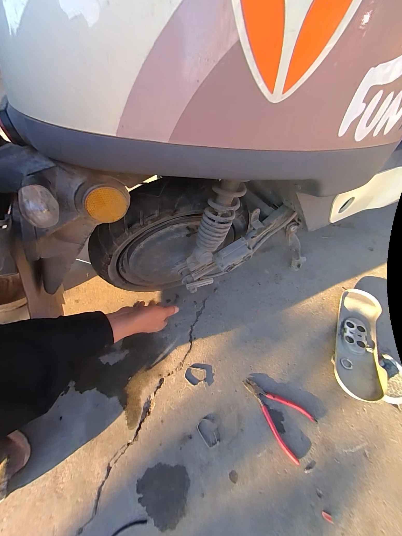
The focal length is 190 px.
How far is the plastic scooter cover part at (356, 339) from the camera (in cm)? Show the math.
Edge pixels: (353, 289), (362, 401)
Physical size across the view: about 27.4 cm
Apparent size = sqrt((362 - 353)^2 + (401 - 289)^2) = 112 px
Distance = focal length * physical size / apparent size = 190 * 27.4 / 112 = 46.5 cm
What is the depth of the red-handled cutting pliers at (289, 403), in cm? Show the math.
Edge pixels: (247, 378), (299, 465)
Physical size across the view: about 21.3 cm
Apparent size = sqrt((299 - 247)^2 + (465 - 378)^2) = 101 px
Distance = focal length * physical size / apparent size = 190 * 21.3 / 101 = 40.1 cm
